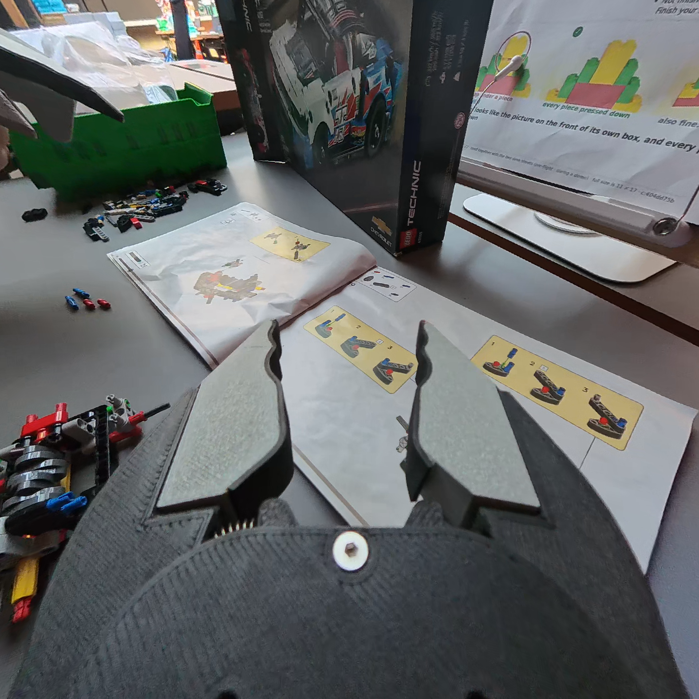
For this image, is the green bin near (125, 151) less than 20 centimetres away from the camera? Format: JSON

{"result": false}

For this image, determine the depth of the surface at (125, 362). Answer in centimetres. Format: JSON

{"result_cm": 24.3}

please estimate depth for the surface at (400, 344)
Answer in centimetres. Format: JSON

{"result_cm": 23.5}

Looking at this photo, is the surface at (463, 668) or the surface at (312, 383) farther from where the picture was taken? Format: JSON

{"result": "surface at (312, 383)"}

Pick the nearer of the surface at (41, 423) and the surface at (185, 156). Format: JSON

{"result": "surface at (41, 423)"}

